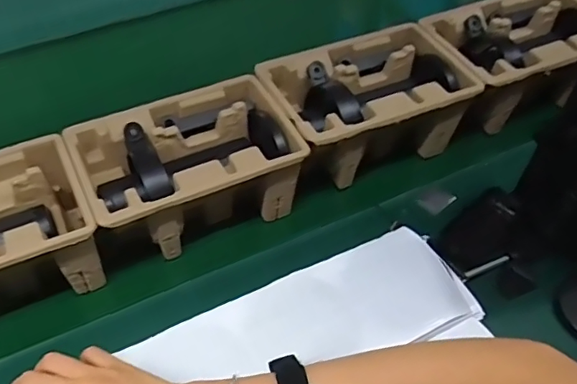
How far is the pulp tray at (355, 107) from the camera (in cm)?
65.0
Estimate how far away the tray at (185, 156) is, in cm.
59.3
